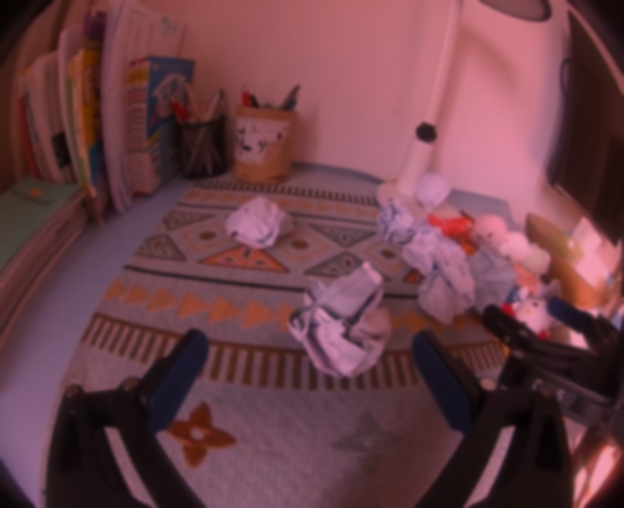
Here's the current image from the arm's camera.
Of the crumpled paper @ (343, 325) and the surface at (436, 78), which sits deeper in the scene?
the surface at (436, 78)
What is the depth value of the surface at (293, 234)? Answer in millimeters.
roughly 271 mm
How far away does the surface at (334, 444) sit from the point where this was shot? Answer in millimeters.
roughly 109 mm
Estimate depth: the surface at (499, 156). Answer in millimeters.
roughly 405 mm
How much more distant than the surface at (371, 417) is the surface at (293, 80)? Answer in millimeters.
roughly 216 mm
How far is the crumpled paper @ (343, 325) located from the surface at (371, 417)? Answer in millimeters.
roughly 69 mm
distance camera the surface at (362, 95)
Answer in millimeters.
roughly 357 mm
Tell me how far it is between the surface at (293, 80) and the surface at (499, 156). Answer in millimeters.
roughly 472 mm
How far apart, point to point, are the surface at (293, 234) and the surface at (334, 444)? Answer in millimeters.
roughly 212 mm
